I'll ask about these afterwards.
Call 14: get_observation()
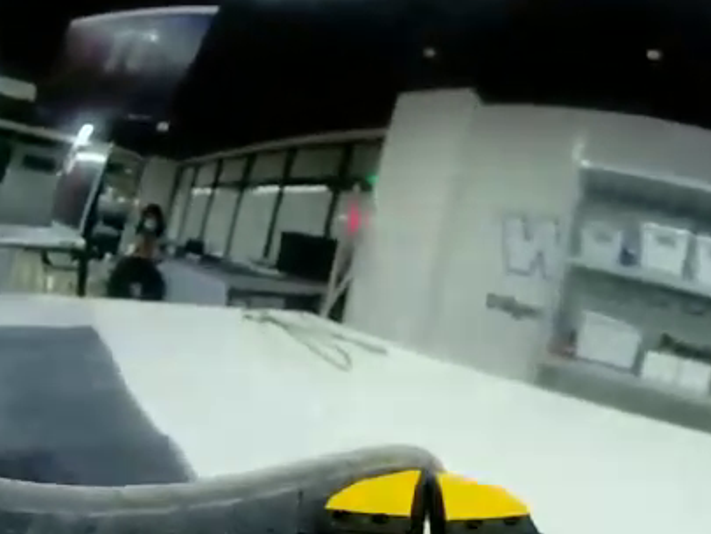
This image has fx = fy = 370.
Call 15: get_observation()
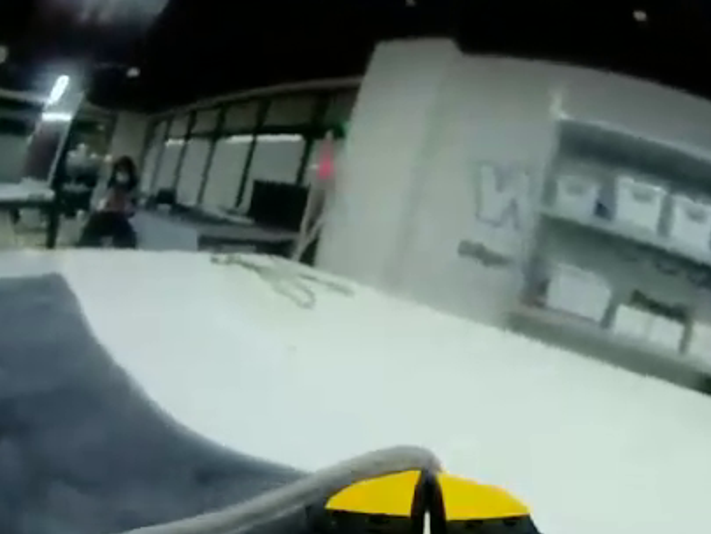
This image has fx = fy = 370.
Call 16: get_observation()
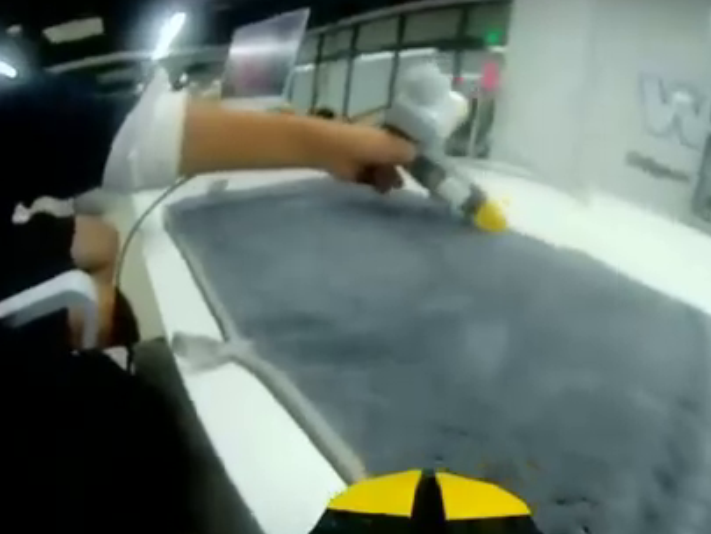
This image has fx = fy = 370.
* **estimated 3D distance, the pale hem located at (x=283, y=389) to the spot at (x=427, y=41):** 4.5 metres.
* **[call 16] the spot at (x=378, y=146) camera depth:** 0.3 metres.
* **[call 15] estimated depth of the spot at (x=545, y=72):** 2.3 metres.
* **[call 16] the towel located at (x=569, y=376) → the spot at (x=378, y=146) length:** 0.3 metres.
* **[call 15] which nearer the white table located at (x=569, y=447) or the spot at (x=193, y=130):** The white table located at (x=569, y=447).
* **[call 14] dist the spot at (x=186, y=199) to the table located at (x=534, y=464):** 6.1 metres.
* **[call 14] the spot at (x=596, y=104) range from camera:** 2.2 metres.
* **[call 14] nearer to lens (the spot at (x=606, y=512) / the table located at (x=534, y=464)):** The spot at (x=606, y=512).
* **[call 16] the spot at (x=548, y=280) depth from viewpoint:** 0.3 metres.
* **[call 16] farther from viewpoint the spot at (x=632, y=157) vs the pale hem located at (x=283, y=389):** The spot at (x=632, y=157).
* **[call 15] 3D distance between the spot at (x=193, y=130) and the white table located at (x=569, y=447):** 6.0 metres.
